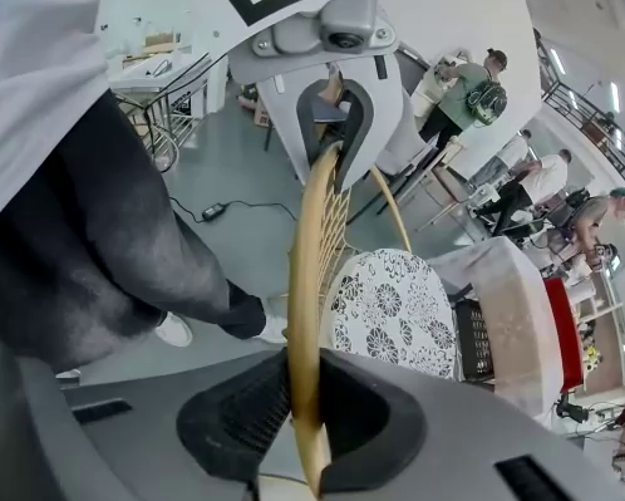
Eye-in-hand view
From where this photo was taken, how far away is the spot at pixel (180,112) in centimetres?
135.4 cm.
Camera-to-spot at pixel (377,366) range in centimetres?
8.1 cm.
Let me know the depth of the spot at pixel (359,117). In centimetres, please.
12.5 cm.
Let me check the distance from the spot at pixel (246,145) to the spot at pixel (377,366). In centimetres, please.
154.6 cm.
Which of these is closer to the viewer: the spot at pixel (216,161) or the spot at pixel (436,106)?
The spot at pixel (216,161).
So how far away from us is the spot at pixel (246,145) in this picture in centimetres?
126.5 cm.
How far is the spot at pixel (197,347) to the spot at pixel (359,117) in centimetres?
83.9 cm.
